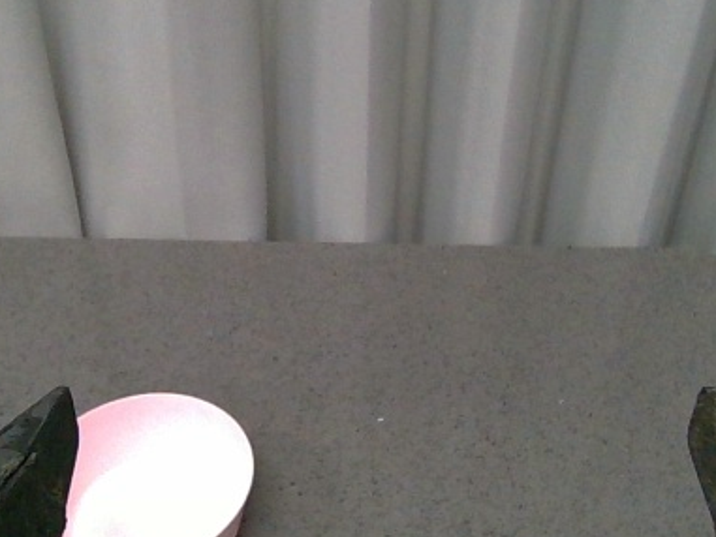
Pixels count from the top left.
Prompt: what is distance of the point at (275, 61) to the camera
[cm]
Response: Its depth is about 62.6 cm.

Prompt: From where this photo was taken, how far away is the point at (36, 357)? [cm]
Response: I'd estimate 54.4 cm.

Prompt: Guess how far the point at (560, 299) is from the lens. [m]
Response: I'd say 0.631 m.

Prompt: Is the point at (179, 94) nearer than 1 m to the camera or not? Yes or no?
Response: yes

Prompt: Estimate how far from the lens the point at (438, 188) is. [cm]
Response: The camera is 71.3 cm from the point at (438, 188).

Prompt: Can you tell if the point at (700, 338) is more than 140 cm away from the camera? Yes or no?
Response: no

